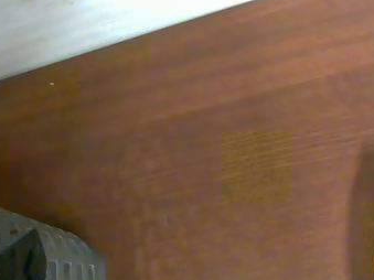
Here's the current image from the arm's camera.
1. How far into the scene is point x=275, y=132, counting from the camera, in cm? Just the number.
43.1
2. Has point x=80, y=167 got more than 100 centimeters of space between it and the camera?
No.
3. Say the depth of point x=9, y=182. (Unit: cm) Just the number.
54.7
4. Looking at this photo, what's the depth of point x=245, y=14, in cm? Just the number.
50.0
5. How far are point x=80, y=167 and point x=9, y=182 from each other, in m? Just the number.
0.116
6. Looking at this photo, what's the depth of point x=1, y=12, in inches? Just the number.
19.4
